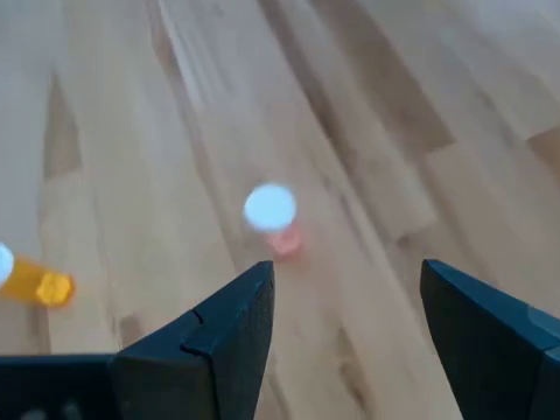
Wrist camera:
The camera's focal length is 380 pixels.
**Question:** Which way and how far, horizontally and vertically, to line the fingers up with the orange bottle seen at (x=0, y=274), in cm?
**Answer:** Left: 18.9 centimeters, down: 5.1 centimeters

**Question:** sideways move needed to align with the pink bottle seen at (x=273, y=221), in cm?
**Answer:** Left: 3.4 centimeters

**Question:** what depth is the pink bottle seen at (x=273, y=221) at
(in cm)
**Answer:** 19.8 centimeters

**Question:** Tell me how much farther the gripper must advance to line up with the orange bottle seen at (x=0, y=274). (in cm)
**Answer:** 8.8 centimeters

